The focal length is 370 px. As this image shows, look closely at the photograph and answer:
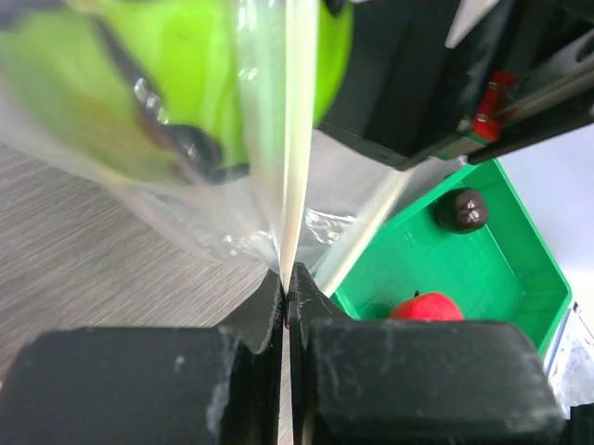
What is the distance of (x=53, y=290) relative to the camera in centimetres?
26.2

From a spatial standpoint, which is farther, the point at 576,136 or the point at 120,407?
the point at 576,136

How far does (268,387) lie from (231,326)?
0.109 feet

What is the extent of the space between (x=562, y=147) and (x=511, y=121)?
550mm

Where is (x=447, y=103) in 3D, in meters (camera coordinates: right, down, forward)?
(0.048, -0.039, 0.116)

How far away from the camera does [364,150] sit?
148 millimetres

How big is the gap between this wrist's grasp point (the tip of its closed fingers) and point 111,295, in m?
0.195

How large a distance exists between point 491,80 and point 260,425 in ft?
0.338

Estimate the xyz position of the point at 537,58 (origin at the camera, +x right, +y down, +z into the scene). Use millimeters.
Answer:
(66, -45, 99)

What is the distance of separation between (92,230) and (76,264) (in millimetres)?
29

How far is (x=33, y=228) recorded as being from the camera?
0.876ft

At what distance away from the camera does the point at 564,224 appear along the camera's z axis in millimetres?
585

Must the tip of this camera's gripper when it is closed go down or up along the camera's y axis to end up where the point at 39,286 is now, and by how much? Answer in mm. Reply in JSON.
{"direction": "down", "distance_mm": 26}

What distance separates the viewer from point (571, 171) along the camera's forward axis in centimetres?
54.1

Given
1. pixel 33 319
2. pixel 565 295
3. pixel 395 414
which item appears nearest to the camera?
pixel 395 414

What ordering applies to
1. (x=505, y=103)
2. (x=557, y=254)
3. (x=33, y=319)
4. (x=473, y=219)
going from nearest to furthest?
(x=505, y=103)
(x=33, y=319)
(x=473, y=219)
(x=557, y=254)

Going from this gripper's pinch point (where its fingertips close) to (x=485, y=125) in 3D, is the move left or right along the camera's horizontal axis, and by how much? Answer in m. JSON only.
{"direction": "right", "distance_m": 0.056}

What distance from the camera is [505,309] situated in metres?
0.527

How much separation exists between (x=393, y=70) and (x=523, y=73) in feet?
0.159

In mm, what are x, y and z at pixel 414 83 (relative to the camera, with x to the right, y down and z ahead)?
(43, -52, 135)

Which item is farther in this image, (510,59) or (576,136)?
(576,136)

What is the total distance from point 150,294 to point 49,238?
3.33 inches

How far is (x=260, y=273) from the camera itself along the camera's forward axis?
0.350 metres

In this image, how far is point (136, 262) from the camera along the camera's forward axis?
29.6 cm

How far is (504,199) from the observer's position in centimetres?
53.1

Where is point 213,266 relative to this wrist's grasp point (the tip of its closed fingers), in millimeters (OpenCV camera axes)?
(-72, 20, 179)

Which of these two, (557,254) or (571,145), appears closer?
(571,145)
